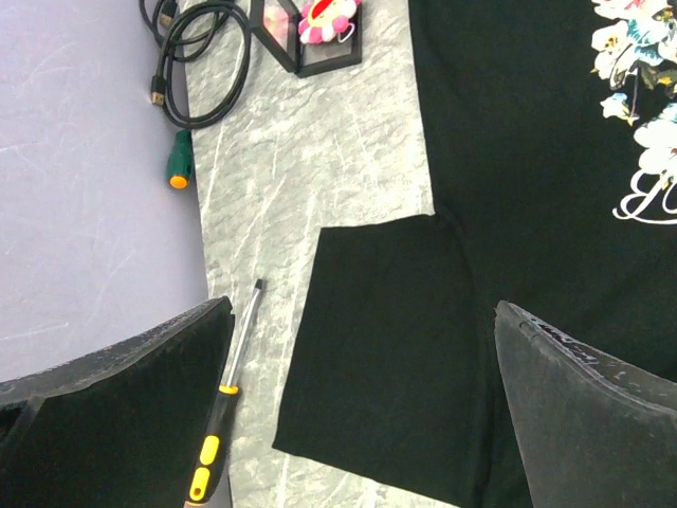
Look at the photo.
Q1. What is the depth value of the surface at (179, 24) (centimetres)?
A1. Roughly 53.7 cm.

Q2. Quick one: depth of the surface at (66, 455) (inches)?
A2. Estimated at 3.0 in.

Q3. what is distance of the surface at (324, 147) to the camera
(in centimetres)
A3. Somewhere near 43.4 cm.

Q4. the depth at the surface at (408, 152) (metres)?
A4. Maybe 0.390 m.

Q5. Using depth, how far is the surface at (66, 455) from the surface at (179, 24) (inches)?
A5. 22.2 in

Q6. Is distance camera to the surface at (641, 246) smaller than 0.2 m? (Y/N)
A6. N

